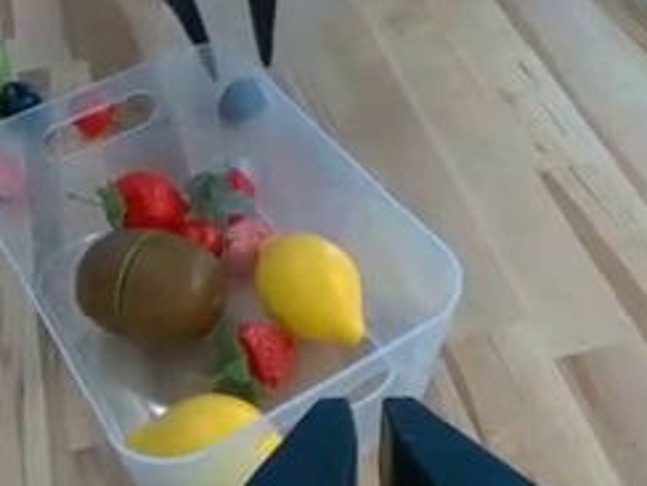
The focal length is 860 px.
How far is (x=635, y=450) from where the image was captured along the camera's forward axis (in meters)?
0.358

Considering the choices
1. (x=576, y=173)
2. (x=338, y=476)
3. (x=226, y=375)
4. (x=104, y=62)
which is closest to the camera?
(x=338, y=476)

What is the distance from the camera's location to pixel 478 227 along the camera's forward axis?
0.445 m

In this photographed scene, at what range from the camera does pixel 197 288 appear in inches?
14.06

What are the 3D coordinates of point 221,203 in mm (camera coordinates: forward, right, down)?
(408, -48, -18)

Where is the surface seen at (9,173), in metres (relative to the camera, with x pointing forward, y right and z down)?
(0.428, -0.157, -0.034)

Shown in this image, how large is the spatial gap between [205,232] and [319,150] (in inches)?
2.56

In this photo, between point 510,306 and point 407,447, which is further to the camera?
point 510,306

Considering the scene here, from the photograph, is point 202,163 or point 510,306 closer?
point 510,306

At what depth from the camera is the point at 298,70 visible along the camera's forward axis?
1.756 ft

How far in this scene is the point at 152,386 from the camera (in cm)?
38.1

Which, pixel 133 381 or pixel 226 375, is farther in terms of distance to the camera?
pixel 133 381

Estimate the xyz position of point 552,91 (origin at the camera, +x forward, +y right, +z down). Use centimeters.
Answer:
(51.7, 13.4, -8.8)

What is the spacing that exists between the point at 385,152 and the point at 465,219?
0.212 feet

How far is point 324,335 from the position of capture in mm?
333

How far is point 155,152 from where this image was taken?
0.468 metres

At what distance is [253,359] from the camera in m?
0.339

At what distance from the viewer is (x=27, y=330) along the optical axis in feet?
1.325

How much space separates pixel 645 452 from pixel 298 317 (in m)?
0.156

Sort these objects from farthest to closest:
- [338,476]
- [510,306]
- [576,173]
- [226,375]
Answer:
1. [576,173]
2. [510,306]
3. [226,375]
4. [338,476]

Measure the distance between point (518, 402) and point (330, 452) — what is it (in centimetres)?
30.3

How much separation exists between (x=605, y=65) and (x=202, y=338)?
0.313 m

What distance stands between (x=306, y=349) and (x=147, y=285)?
71 millimetres
